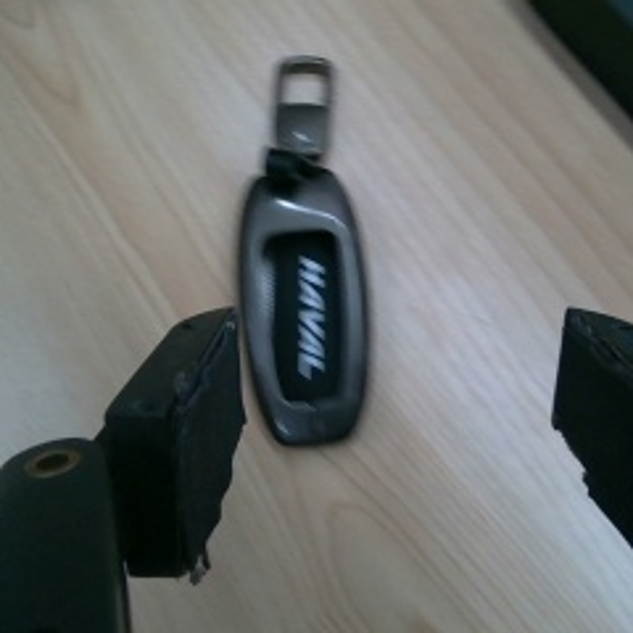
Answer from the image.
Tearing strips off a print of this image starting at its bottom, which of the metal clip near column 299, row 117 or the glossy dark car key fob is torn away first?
the glossy dark car key fob
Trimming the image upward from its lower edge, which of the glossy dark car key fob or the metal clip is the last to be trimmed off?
the metal clip
